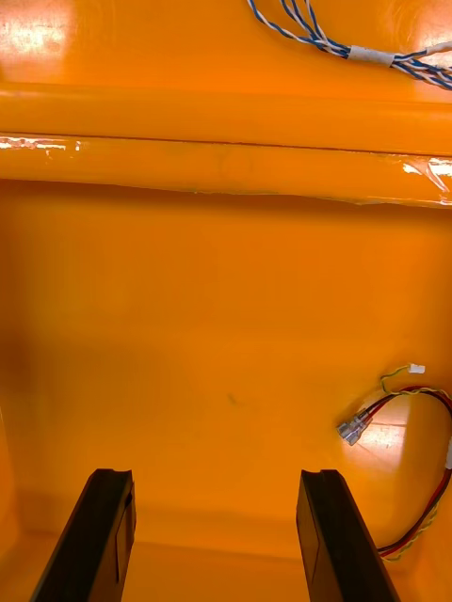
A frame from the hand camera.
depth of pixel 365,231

around 19.3 cm

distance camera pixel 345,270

around 20.1 cm

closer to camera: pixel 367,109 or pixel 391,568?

pixel 367,109

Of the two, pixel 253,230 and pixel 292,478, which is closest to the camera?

pixel 253,230

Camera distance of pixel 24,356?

around 23.4 cm

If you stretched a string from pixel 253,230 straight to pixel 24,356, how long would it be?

around 16.3 cm

